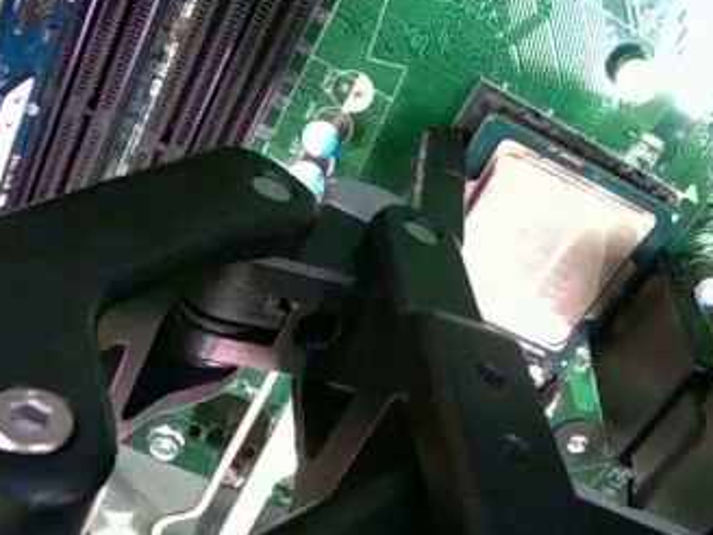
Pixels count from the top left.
the point at (1, 42) or the point at (366, 127) in front	the point at (1, 42)
the point at (29, 244) vs the point at (607, 129) farther	the point at (607, 129)
the point at (188, 412) or the point at (520, 255) in front	the point at (520, 255)
line length the point at (188, 412) to the point at (366, 127)	74 mm
the point at (385, 220) observed depth	113 mm
